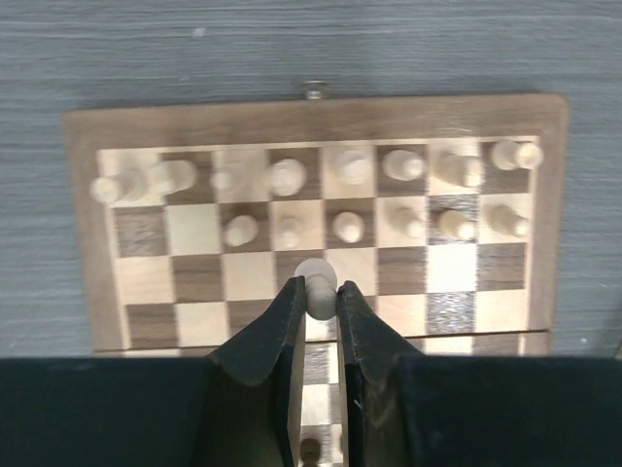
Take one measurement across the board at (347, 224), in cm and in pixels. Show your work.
Real span ≈ 28.5 cm
Edges: (79, 226), (558, 224)
Span in pixels = √((558 - 79)² + (226 - 224)²) = 479 px
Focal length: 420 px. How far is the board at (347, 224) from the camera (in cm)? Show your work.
Distance = focal length · real span / span in pixels = 420 · 28.5 / 479 = 25.0 cm
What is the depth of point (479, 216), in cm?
25.0
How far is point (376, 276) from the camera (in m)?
0.256
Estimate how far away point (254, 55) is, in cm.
25.3
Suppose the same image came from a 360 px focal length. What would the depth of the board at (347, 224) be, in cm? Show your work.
Distance = focal length · real span / span in pixels = 360 · 28.5 / 479 = 21.4 cm
